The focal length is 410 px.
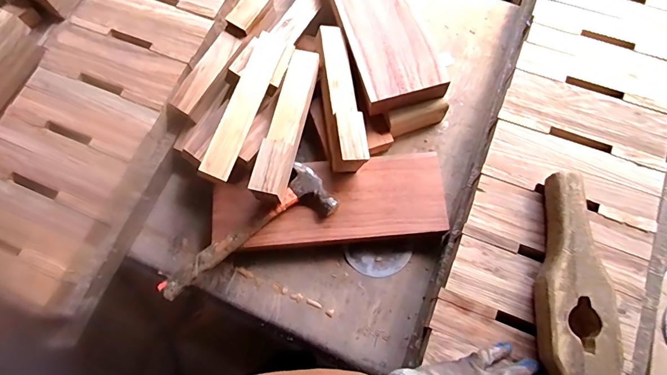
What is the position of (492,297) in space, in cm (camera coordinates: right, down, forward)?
(22.0, 15.2, 56.5)

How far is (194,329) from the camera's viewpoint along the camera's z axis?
120.2 cm

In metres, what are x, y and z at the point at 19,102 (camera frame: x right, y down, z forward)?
(-0.541, -0.146, 0.703)

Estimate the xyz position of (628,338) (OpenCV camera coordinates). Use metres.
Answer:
(0.382, 0.196, 0.528)

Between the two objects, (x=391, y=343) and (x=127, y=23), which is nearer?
(x=391, y=343)

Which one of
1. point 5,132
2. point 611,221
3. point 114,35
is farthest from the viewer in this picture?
point 114,35

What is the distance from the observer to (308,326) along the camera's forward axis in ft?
2.15

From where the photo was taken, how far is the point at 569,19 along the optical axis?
0.69 meters

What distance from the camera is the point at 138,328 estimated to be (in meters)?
1.21

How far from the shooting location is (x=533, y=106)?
0.65 meters

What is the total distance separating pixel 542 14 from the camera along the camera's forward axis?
0.70 metres

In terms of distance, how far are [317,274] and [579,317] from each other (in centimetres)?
37.3

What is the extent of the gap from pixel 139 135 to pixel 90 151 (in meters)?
0.08

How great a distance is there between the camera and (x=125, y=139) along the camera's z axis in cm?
66.8

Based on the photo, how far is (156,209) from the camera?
71.2cm

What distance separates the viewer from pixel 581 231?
21.01 inches

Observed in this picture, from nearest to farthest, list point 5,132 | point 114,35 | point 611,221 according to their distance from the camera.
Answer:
point 611,221 → point 5,132 → point 114,35

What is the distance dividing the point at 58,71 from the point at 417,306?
733 millimetres

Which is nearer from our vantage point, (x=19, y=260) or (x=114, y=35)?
(x=19, y=260)

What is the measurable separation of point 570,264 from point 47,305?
0.72m

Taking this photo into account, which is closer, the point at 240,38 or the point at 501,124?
the point at 501,124

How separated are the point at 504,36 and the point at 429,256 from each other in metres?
0.46

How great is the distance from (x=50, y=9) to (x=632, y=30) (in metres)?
1.09
